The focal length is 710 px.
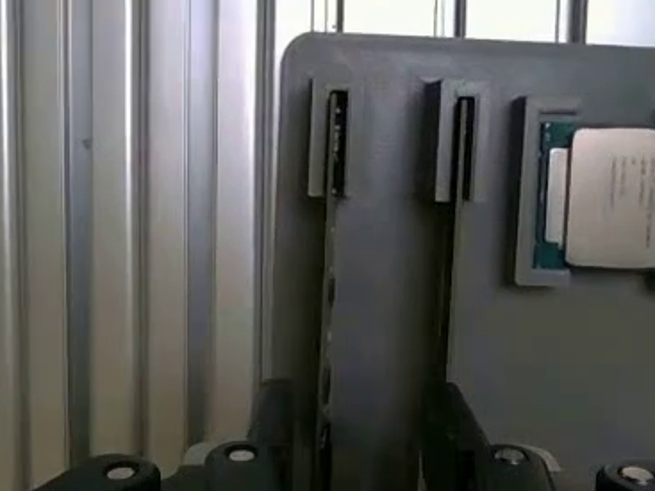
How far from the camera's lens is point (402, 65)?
218mm

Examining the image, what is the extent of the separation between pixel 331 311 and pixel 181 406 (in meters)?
0.060

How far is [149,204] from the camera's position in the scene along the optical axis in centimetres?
22.6

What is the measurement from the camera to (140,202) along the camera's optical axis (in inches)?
8.93

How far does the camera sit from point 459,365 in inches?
9.11

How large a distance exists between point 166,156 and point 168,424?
8.9cm

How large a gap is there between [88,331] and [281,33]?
11.6 centimetres

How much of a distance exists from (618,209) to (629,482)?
0.127 m

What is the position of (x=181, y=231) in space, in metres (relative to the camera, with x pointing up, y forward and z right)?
(0.005, 0.228, -0.048)

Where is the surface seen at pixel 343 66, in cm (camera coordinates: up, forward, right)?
(5.6, 21.7, 0.5)

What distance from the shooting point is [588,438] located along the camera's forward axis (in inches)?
9.35

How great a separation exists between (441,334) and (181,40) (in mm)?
125

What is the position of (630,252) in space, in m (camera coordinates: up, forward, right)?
(-0.002, 0.215, 0.091)

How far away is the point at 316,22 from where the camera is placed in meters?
0.222

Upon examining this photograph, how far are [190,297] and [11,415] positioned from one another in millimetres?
71

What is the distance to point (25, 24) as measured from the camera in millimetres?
217

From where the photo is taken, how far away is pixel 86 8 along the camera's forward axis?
219 mm

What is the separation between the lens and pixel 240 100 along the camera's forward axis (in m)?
0.223
